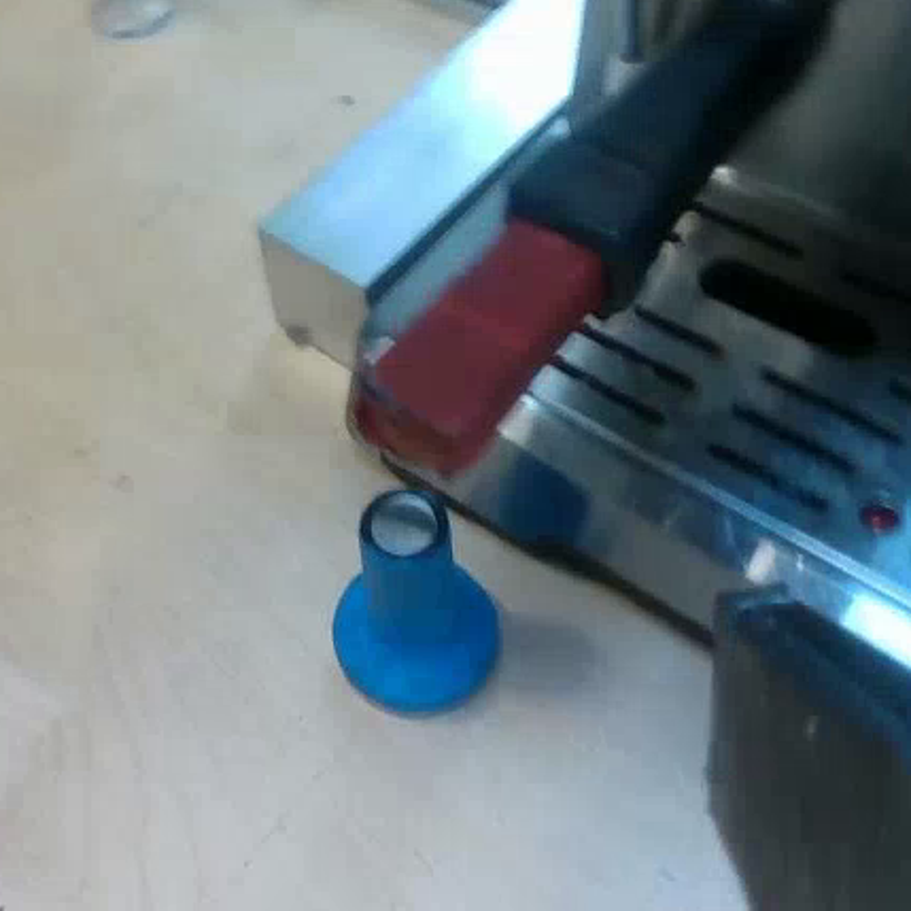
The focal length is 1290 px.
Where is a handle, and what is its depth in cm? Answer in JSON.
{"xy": [678, 105], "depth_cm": 24.5}
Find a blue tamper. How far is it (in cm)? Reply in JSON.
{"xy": [413, 625], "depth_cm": 37.1}
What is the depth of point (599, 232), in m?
0.229
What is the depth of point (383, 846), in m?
0.367
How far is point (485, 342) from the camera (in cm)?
22.1
